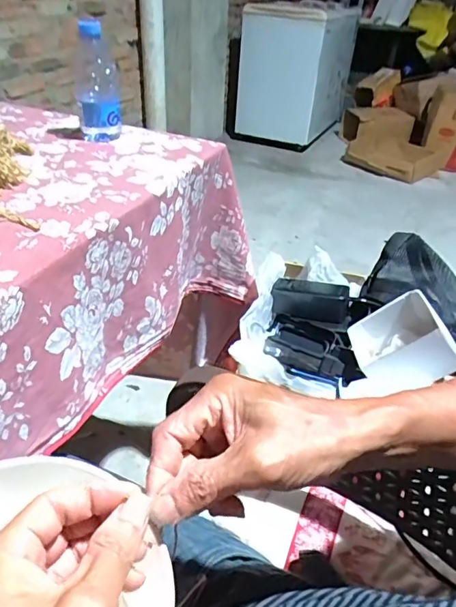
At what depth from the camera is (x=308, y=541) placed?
497mm

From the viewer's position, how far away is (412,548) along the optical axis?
491mm

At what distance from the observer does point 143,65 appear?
8.195ft

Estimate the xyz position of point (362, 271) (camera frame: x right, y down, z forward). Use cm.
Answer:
(59.0, -13.9, 206.4)

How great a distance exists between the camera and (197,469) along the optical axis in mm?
264

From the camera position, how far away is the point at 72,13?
2.024 meters

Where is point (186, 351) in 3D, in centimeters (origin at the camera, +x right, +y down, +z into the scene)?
(-9.3, 10.8, 105.9)

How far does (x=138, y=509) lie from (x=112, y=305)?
36.0cm

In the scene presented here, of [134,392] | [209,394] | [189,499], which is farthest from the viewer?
[134,392]

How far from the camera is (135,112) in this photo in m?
2.455

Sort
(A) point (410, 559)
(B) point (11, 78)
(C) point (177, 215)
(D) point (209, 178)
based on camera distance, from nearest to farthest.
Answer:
(A) point (410, 559)
(C) point (177, 215)
(D) point (209, 178)
(B) point (11, 78)

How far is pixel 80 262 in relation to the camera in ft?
1.619

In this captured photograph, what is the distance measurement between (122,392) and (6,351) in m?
0.934

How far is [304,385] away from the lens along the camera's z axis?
0.598m

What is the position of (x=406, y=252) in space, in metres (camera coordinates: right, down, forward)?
(0.298, -0.085, 0.789)

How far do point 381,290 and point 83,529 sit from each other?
2.139 feet

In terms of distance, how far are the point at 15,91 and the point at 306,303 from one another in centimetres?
156.1

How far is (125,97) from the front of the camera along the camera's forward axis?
2.357m

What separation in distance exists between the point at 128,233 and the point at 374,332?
380mm

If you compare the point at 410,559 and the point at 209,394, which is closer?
the point at 209,394

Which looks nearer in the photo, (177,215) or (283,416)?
(283,416)

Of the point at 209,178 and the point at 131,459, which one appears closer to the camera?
the point at 209,178

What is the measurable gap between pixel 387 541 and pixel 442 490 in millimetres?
111
